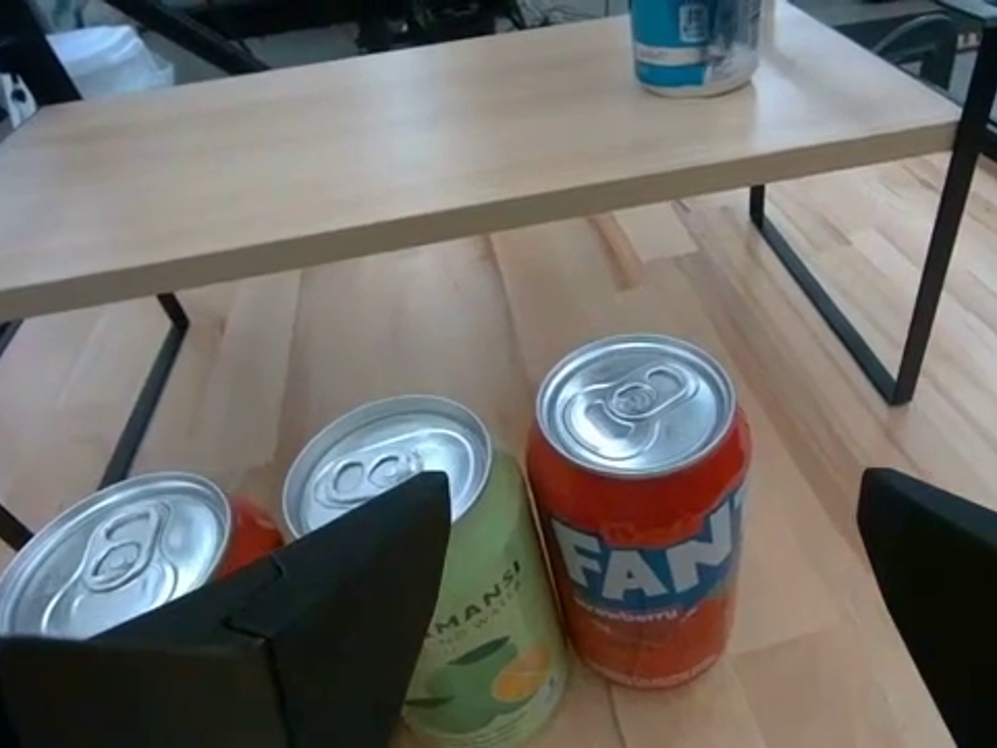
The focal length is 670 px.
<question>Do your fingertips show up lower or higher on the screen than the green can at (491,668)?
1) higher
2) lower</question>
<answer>1</answer>
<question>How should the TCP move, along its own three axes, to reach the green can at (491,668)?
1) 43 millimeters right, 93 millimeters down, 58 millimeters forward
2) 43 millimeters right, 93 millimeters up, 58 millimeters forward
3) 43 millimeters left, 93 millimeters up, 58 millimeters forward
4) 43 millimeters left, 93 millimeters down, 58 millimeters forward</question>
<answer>4</answer>
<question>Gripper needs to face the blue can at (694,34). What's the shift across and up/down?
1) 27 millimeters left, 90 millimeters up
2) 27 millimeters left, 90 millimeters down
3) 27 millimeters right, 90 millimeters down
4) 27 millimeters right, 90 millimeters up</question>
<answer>4</answer>
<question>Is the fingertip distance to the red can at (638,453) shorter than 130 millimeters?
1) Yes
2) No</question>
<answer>1</answer>
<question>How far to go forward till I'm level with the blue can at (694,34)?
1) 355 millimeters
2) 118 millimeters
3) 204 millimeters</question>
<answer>3</answer>
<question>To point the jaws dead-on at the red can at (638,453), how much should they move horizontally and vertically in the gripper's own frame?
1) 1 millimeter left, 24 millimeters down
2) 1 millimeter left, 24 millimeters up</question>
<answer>1</answer>
